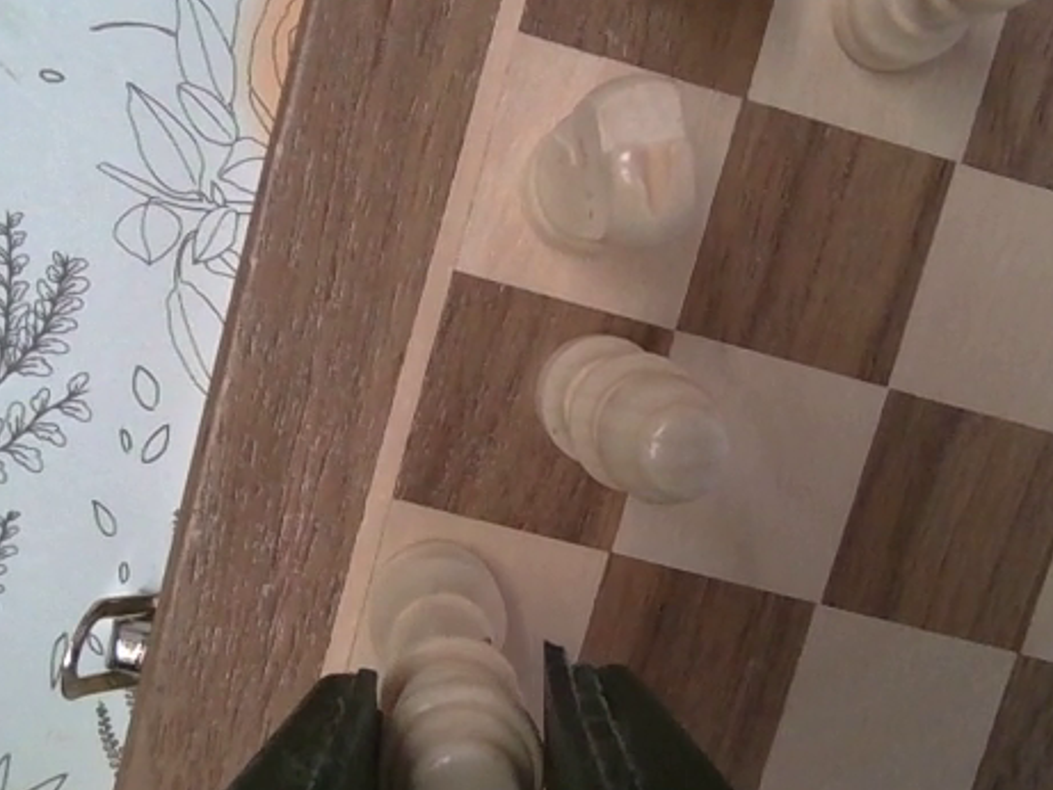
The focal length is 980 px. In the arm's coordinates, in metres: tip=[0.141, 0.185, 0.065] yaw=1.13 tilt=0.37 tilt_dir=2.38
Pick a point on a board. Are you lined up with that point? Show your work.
Board: at (1022, 619)
Where the gripper would land: (485, 724)
Gap right in the picture ≈ 0.079 m
Gap up in the picture ≈ -0.005 m (as if seen from straight overhead; perspective puts the point's pixel above the landing spot)
Picture right, in the arm's axes = (cos(yaw), sin(yaw)) = (cos(1.13), sin(1.13)) = (0.427, 0.904)
Picture up, in the arm's axes = (-sin(yaw), cos(yaw)) = (-0.904, 0.427)
Move = gap right · picture right + gap up · picture up = 0.079 · (0.427, 0.904) + (-0.005) · (-0.904, 0.427) = (0.038, 0.069) m
New position = tip + move = (0.141, 0.185) + (0.038, 0.069) = (0.179, 0.254) m
Distance to move = √(0.038² + 0.069²) = 0.079 m
Lined up (within 0.02 m)? 0.079 ≥ 0.02, so no
